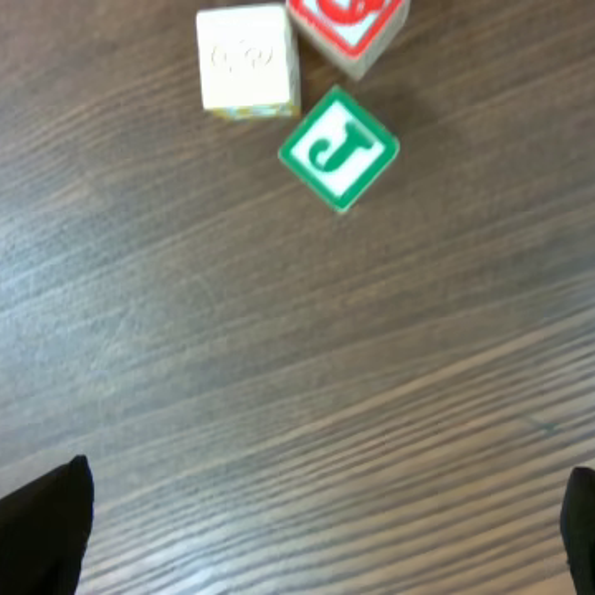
Q: Once the image is turned upside down by a half-turn rotation, is the green-marked block at 341,149 on the left or right of the plain pale block at 245,38?
A) left B) right
A: A) left
Q: Going to the plain pale block at 245,38 after the red-lettered block at 352,27, would the gripper head left or right?
A) left B) right
A: A) left
